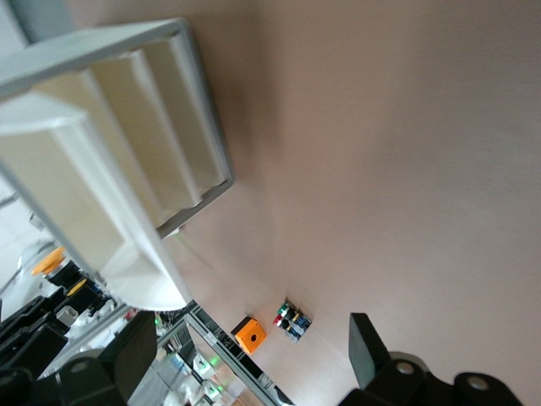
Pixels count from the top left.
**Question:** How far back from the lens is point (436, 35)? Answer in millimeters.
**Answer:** Roughly 252 mm.

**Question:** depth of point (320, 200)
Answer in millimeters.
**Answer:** About 466 mm.

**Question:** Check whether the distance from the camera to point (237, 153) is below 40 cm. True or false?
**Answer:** false

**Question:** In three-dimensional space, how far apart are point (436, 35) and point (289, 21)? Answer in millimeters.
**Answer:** About 151 mm.

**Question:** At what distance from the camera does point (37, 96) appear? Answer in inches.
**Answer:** It's 13.9 in away.

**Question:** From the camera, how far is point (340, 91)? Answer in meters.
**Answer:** The camera is 0.342 m from point (340, 91).

